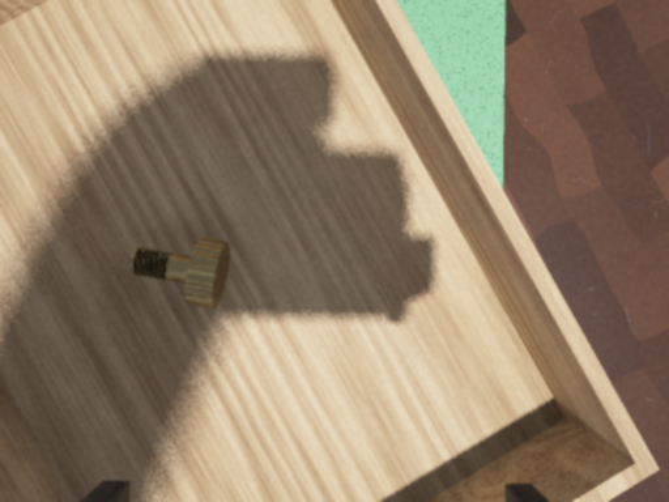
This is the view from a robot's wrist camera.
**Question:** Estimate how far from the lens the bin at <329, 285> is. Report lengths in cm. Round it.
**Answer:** Roughly 22 centimetres from the viewpoint.

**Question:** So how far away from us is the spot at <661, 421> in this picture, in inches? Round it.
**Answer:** The spot at <661, 421> sits about 9 inches away.

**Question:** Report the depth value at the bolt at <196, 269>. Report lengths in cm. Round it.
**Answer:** Maybe 18 centimetres.

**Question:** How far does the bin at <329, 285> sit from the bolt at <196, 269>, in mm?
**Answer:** I'd say 60 millimetres.

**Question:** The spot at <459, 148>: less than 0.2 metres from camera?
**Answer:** yes

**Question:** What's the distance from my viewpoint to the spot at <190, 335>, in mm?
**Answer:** Depth: 212 millimetres.

